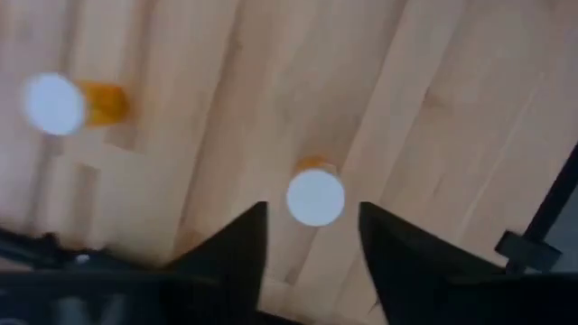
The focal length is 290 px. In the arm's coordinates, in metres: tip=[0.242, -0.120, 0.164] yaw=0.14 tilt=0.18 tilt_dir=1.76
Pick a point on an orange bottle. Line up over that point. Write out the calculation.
Orange bottle: at (315, 193)
Where the gripper would land: (305, 162)
Offset right in the picture ≈ 0.007 m
Offset up in the picture ≈ -0.021 m
Picture right, in the arm's axes = (cos(yaw), sin(yaw)) = (cos(0.14), sin(0.14)) = (0.990, 0.140)
Picture up, in the arm's axes = (-sin(yaw), cos(yaw)) = (-0.140, 0.990)
Move = offset right · picture right + offset up · picture up = 0.007 · (0.990, 0.140) + (-0.021) · (-0.140, 0.990) = (0.010, -0.020) m
Target = tip + move = (0.242, -0.120) + (0.010, -0.020) = (0.252, -0.140) m
Length of the move = √(0.010² + (-0.020)²) = 0.022 m
Lined up already (within 0.02 m)? 0.022 ≥ 0.02, so no
